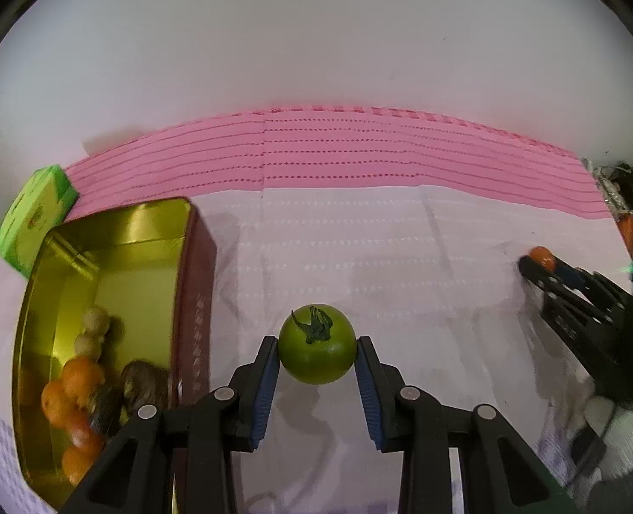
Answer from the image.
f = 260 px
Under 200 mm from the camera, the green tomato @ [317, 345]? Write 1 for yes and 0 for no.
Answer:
1
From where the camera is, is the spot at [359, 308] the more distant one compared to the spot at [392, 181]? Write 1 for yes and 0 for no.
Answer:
0
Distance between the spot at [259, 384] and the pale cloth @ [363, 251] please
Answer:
138 mm
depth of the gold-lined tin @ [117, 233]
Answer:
178 mm
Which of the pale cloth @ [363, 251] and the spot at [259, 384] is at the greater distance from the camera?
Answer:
the pale cloth @ [363, 251]
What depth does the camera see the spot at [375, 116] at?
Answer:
295 mm
